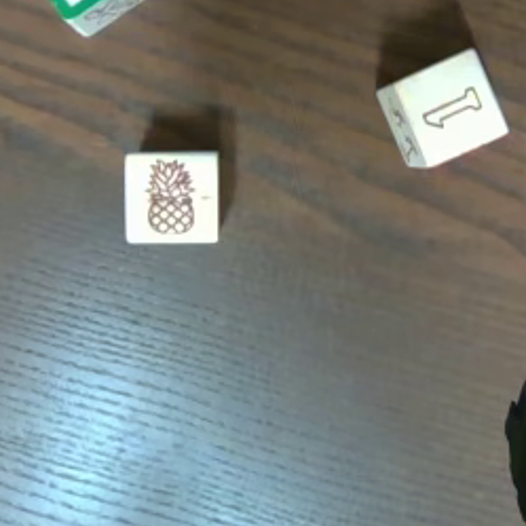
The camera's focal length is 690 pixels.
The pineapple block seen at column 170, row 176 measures 3.0 centimetres across.
